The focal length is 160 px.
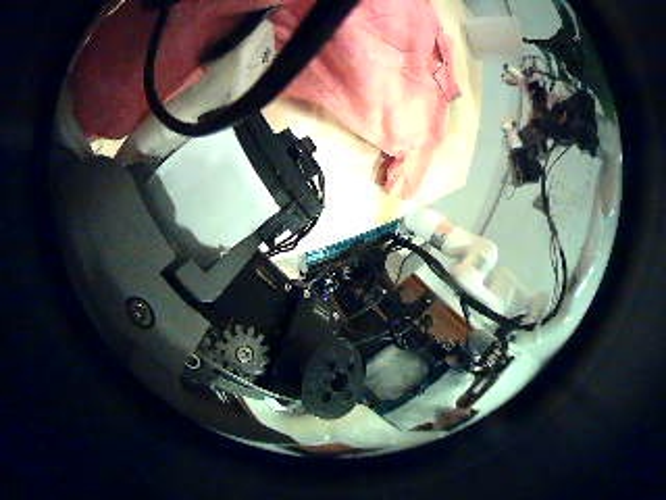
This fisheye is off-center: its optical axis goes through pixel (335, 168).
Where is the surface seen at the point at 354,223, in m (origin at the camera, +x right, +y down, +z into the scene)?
(0.043, 0.123, 0.340)

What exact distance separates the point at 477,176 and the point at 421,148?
3.029ft

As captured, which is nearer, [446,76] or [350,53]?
[350,53]

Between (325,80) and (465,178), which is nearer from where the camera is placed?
(325,80)

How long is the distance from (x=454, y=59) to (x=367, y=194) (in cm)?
45.8

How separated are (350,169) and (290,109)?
0.478 ft

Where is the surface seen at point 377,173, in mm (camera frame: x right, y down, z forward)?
(86, 11, 317)

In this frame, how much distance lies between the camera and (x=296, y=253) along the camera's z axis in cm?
30.3

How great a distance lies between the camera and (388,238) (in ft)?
1.640

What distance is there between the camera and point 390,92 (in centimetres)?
26.3

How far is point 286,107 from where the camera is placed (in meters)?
0.200

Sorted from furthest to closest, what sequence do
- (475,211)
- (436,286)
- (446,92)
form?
(436,286)
(475,211)
(446,92)

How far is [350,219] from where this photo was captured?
33.0cm

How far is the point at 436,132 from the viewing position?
363 millimetres

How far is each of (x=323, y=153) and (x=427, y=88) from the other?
0.926ft

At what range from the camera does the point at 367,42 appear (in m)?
0.211

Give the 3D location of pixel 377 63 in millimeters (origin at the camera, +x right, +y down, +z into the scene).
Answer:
(72, -179, 232)

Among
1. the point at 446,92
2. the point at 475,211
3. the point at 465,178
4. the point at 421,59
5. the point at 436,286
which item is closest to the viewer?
the point at 421,59

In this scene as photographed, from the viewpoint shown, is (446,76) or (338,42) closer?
(338,42)

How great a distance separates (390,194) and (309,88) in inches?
11.33

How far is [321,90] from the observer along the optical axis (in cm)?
19.9

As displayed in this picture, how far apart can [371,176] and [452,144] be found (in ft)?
1.098

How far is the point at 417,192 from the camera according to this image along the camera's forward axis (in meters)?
0.413
